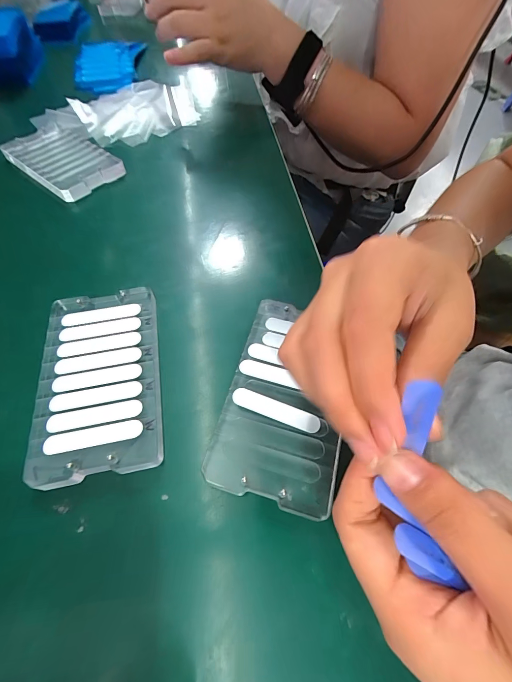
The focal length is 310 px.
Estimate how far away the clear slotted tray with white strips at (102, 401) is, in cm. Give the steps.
Edge pixels: (79, 296), (79, 483)
True span ≈ 11.8 cm
Span in pixels = 483 - 296 = 187 px
Distance from the camera = focal length × true span / span in pixels = 310 × 11.8 / 187 = 19.6 cm
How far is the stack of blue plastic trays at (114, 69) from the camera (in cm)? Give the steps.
Edge pixels: (74, 64), (138, 64)
True span ≈ 9.1 cm
Span in pixels = 138 - 74 = 64 px
Distance from the camera = focal length × true span / span in pixels = 310 × 9.1 / 64 = 44.1 cm
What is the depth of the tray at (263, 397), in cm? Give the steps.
Edge pixels: (293, 305), (231, 495)
True span ≈ 12.1 cm
Span in pixels = √((293 - 231)² + (495 - 305)²) = 200 px
Distance from the camera = focal length × true span / span in pixels = 310 × 12.1 / 200 = 18.8 cm
